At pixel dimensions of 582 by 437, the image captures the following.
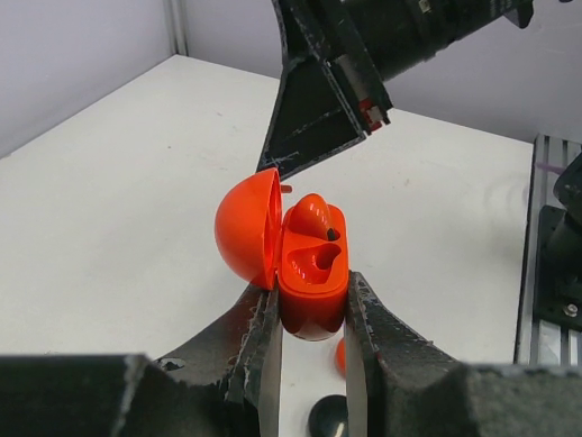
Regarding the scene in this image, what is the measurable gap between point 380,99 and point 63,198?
1.552 ft

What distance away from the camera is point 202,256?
51.1cm

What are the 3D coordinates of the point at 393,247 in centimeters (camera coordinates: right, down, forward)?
(12.5, 3.6, 52.7)

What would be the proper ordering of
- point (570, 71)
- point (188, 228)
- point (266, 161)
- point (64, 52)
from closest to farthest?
point (266, 161), point (188, 228), point (570, 71), point (64, 52)

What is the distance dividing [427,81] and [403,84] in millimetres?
43

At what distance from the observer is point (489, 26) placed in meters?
0.675

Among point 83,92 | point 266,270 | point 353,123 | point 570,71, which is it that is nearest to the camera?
point 266,270

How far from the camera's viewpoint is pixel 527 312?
46.4cm

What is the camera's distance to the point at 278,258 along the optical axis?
0.429 ft

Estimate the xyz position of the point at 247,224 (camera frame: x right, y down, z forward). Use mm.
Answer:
(-12, 2, 120)

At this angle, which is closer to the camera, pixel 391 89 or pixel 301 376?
pixel 301 376

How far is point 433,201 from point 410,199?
1.23 inches

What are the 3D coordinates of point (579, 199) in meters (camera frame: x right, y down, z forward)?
(0.298, -0.020, 0.437)

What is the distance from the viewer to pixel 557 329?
450mm

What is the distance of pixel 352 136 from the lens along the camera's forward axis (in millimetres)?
282

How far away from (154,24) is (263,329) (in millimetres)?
903

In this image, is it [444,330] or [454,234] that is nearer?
[444,330]

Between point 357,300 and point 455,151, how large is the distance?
0.636 metres

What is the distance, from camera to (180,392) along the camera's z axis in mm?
43

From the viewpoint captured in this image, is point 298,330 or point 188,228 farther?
point 188,228

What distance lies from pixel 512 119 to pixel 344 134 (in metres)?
0.590

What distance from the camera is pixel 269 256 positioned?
0.123m

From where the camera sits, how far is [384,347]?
82 mm
